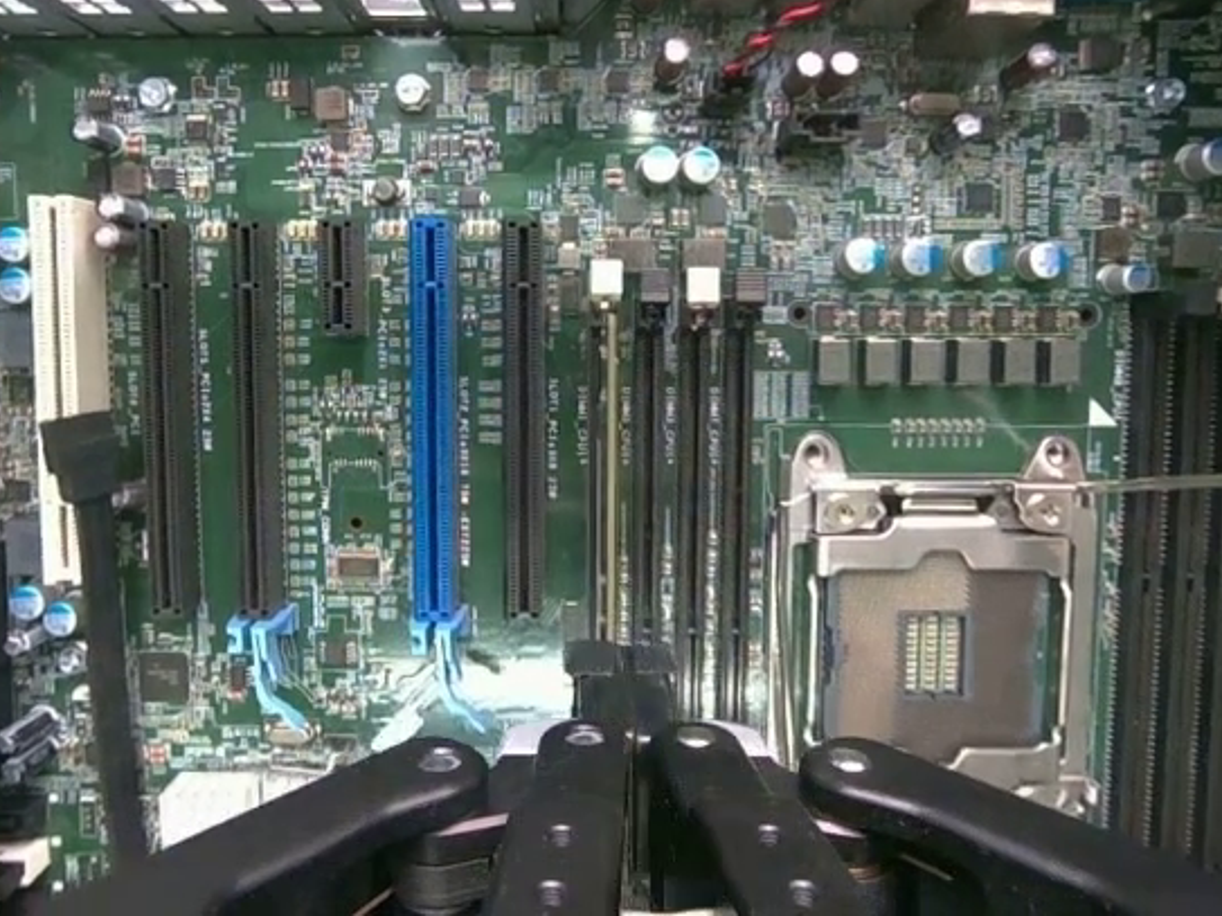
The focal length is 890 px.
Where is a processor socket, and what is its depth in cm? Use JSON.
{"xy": [935, 615], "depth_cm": 20.6}
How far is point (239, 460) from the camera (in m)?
0.204
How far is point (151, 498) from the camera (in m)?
0.200
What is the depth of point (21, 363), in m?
0.202
